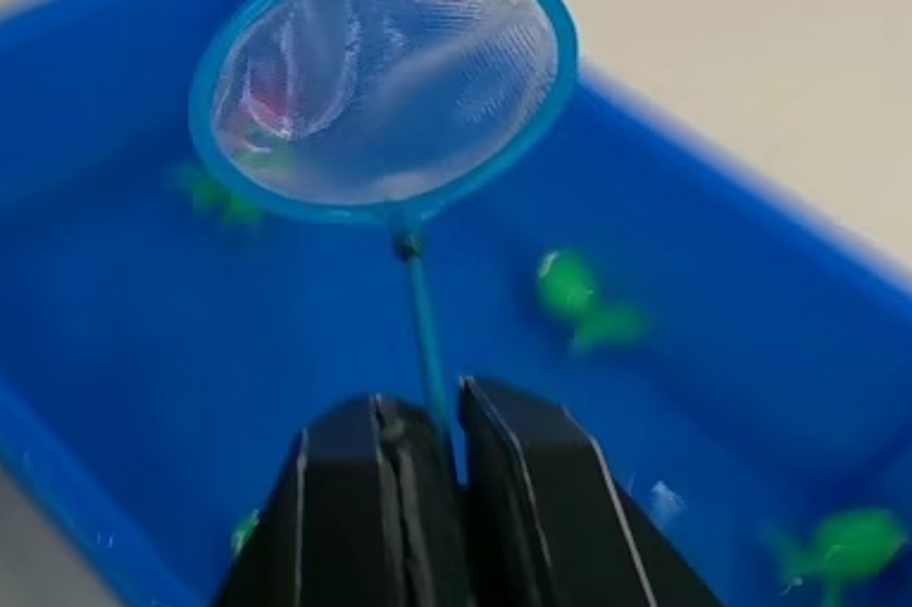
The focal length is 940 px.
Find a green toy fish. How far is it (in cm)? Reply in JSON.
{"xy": [565, 277], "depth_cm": 28.0}
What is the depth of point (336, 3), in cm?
18.3
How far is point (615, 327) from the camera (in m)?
0.278
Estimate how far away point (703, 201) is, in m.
0.251
